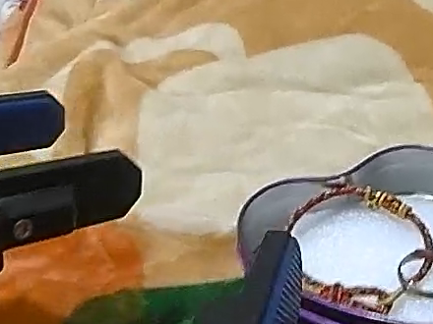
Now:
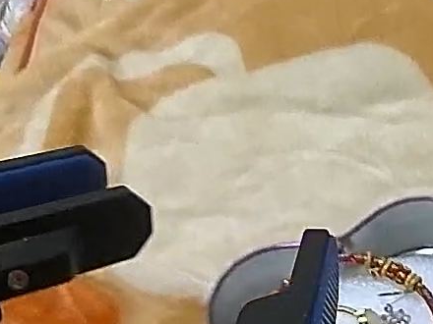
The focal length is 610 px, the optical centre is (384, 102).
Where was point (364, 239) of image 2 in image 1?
[361, 178]
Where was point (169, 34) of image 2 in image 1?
[171, 25]
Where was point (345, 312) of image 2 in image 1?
[350, 230]
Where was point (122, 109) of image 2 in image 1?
[132, 85]
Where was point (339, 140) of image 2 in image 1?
[331, 113]
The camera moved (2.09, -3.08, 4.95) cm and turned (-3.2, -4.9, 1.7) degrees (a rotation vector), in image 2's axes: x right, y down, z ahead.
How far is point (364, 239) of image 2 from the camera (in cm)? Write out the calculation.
Same point in image 1: (361, 178)
Lens distortion: small
Without the rotation = (361, 178) rotated by (3.2, 4.9, -1.7) degrees = (415, 143)
Shift in y = 143 − 239 = -96 px
Pixels from centre = 143 − 102 = 41 px
Depth = (focal length × move down − pixels from centre × move ahead) / shift = (610 × (-3.08) − 41 × 4.95) / (-96) = (-1878.8 − 202.95) / (-96) = -2081.75 / (-96) = 21.7 cm
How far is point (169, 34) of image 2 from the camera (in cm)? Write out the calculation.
Same point in image 1: (171, 25)
Lens distortion: too large to triangulate
Depth by eye ≈ 36.5 cm
